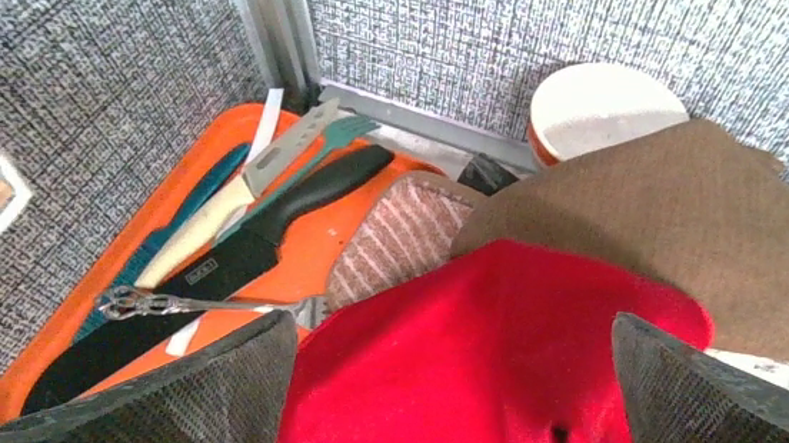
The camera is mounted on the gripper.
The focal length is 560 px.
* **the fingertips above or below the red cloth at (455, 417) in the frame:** above
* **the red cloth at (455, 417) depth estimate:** 0.32 meters
